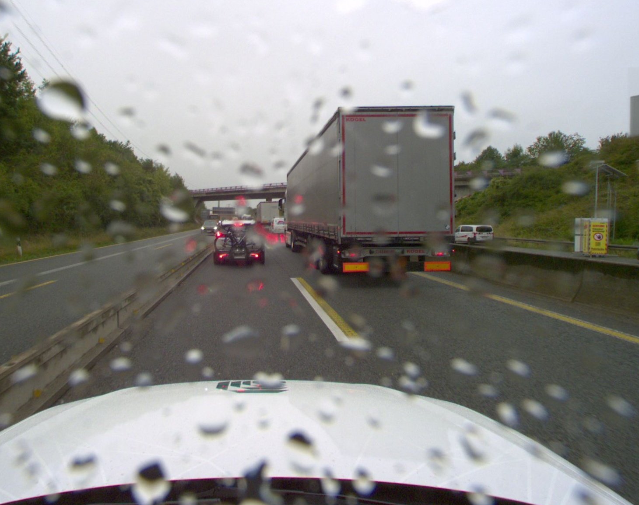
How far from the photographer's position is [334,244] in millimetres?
9501

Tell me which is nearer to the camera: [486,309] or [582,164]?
[486,309]

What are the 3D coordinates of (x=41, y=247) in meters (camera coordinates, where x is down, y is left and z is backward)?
(-0.19, 13.85, -19.03)

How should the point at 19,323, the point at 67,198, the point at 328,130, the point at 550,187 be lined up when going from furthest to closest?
the point at 550,187 > the point at 67,198 > the point at 328,130 > the point at 19,323

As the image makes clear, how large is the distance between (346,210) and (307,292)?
1.95 metres

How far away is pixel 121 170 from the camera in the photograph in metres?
52.4

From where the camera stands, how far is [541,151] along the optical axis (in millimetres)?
76403

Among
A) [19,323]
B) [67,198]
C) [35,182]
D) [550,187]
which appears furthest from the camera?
[550,187]

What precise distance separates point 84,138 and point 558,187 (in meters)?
53.7

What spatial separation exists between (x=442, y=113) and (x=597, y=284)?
13.9 ft

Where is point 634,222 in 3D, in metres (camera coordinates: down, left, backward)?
(-2.45, -22.70, -36.04)

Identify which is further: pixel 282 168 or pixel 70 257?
pixel 70 257

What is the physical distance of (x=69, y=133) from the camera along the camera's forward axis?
35.2 meters

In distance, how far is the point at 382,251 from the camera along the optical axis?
11.9 metres

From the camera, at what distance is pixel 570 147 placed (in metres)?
74.7

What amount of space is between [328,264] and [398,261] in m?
3.34

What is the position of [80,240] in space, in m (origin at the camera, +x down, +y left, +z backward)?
(-0.76, 15.99, -25.98)

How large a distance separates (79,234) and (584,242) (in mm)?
34864

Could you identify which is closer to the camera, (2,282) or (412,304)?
(412,304)

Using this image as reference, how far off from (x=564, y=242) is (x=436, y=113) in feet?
100

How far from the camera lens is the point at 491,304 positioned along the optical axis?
824 centimetres

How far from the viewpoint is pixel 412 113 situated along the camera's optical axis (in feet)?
30.9

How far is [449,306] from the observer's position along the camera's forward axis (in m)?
7.98
